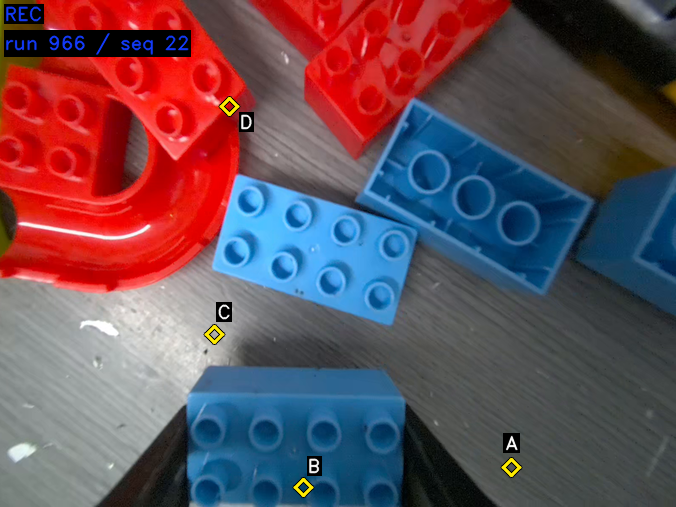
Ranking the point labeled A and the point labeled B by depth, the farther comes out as the point labeled A.
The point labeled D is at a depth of 3.3 inches.
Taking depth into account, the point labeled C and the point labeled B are 2.4 inches apart.
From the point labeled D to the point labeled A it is 6.4 inches.
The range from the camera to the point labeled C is 4.3 inches.
